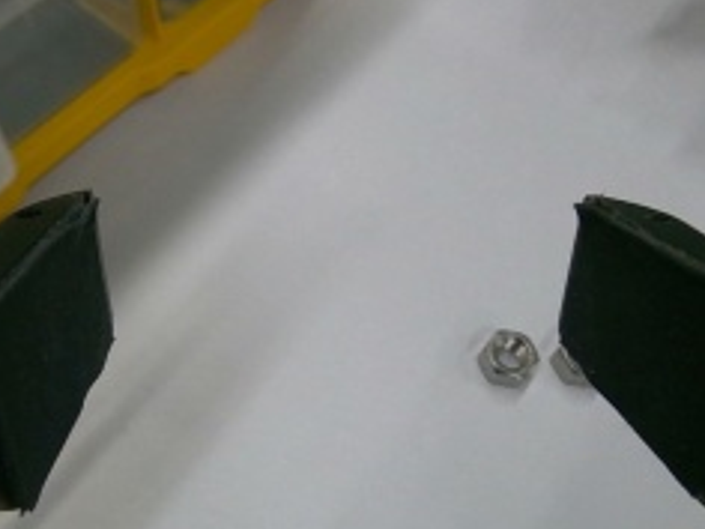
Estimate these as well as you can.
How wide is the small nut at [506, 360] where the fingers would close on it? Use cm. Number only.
2.2
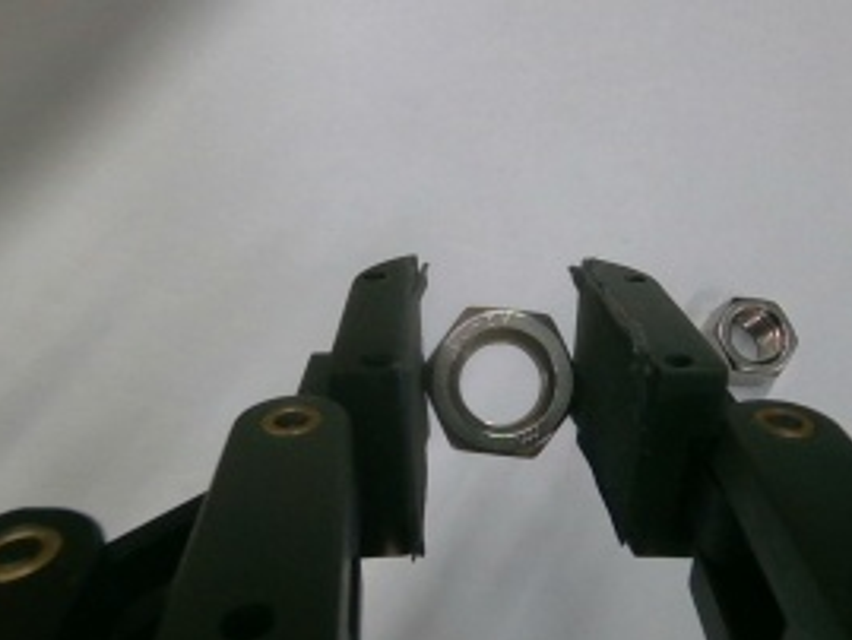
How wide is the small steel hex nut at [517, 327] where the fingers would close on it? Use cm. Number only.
1.9
